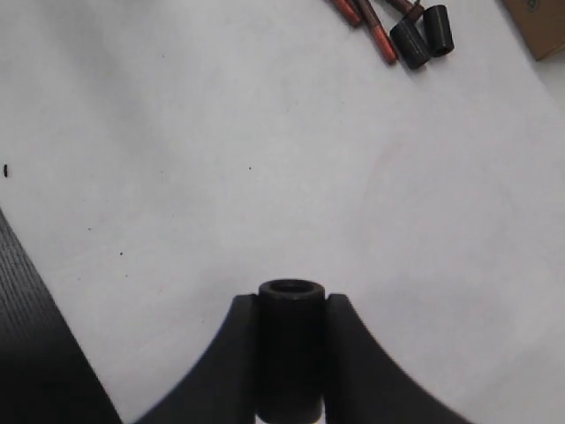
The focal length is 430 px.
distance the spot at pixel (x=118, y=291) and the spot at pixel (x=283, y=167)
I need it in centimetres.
13 cm.
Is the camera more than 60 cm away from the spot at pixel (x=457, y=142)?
No.
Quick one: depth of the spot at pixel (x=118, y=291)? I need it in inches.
11 in.
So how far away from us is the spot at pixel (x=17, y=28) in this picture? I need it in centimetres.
29 cm.
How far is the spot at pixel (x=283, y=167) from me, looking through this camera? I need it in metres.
0.30 m.
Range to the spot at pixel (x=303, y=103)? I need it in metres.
0.31 m.
